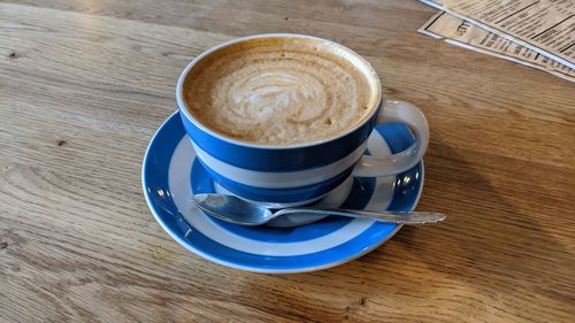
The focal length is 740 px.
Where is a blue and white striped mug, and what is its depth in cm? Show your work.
Position in the image: (307, 158)
Edge pixels: (197, 153), (427, 141)
Size in the image = √((427 - 197)² + (153 - 141)²) = 230 px
Real size ≈ 12.1 cm
Depth = focal length · real size / size in the image = 740 · 12.1 / 230 = 38.9 cm
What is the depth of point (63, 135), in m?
0.477
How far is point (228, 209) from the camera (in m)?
0.410
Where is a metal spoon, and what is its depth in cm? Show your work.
Position in the image: (263, 214)
Edge pixels: (194, 202), (443, 218)
Size in the image = √((443 - 194)² + (218 - 202)²) = 250 px
Real size ≈ 13.7 cm
Depth = focal length · real size / size in the image = 740 · 13.7 / 250 = 40.6 cm
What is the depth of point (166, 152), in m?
0.447
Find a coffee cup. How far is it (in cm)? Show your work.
Position in the image: (289, 116)
Edge pixels: (178, 100), (427, 137)
Size in the image = √((427 - 178)² + (137 - 100)²) = 252 px
Real size ≈ 13.9 cm
Depth = focal length · real size / size in the image = 740 · 13.9 / 252 = 40.8 cm
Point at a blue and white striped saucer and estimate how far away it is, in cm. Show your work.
Position in the image: (275, 239)
Edge pixels: (146, 200), (411, 209)
Size in the image = √((411 - 146)² + (209 - 200)²) = 265 px
Real size ≈ 14.3 cm
Depth = focal length · real size / size in the image = 740 · 14.3 / 265 = 39.9 cm
